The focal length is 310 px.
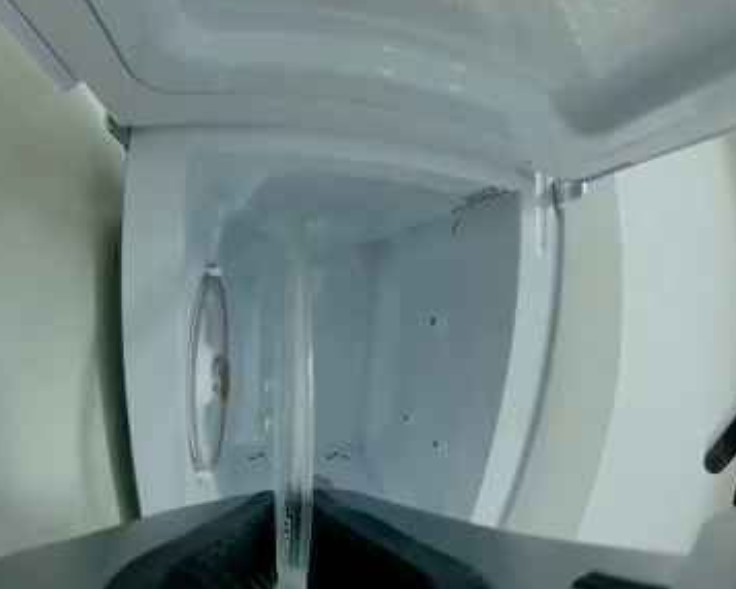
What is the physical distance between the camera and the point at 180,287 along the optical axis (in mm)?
129

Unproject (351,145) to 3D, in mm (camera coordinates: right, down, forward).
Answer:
(-6, -71, 145)

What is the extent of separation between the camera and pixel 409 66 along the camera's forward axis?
0.322 feet

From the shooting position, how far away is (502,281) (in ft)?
0.66

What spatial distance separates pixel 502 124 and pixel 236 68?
103 millimetres

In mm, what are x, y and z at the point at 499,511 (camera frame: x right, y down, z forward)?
(98, 142, 183)

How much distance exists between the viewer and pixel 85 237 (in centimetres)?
10.0

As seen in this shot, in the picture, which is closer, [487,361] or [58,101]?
[58,101]

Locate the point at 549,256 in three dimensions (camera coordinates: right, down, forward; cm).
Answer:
(11.0, -2.5, 18.8)

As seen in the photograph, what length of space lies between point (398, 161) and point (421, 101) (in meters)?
0.04

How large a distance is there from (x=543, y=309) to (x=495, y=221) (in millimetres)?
63

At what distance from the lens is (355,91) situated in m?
0.11

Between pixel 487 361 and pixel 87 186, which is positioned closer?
pixel 87 186

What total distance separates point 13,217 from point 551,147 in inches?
8.27

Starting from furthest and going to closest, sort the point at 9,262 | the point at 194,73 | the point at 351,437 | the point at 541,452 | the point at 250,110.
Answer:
1. the point at 351,437
2. the point at 541,452
3. the point at 250,110
4. the point at 194,73
5. the point at 9,262

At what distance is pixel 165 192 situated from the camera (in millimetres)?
121

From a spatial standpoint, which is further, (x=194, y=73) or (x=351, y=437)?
(x=351, y=437)

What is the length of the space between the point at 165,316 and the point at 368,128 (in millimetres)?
126

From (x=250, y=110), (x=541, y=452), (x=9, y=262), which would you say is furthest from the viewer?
(x=541, y=452)

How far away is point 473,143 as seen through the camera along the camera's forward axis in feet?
0.47

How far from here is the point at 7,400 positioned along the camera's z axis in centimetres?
5.2

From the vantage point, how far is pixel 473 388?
21.4 centimetres
